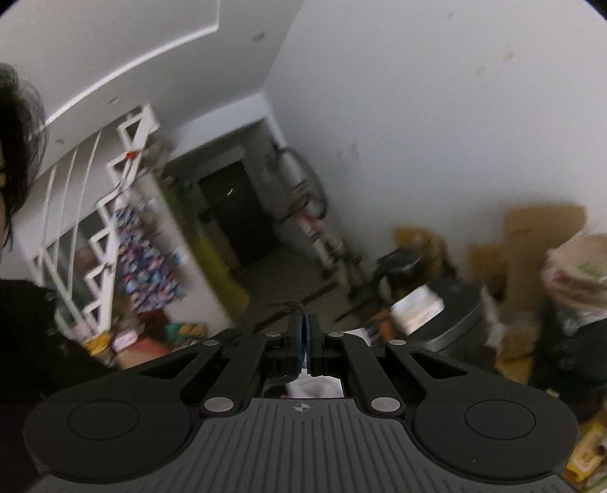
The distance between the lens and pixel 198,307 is 2.066 metres.
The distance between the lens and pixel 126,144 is 1.570 metres.
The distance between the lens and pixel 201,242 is 2.527 metres.
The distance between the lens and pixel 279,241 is 4.904 metres.
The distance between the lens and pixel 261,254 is 4.728 metres.
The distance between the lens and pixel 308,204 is 2.428 metres.
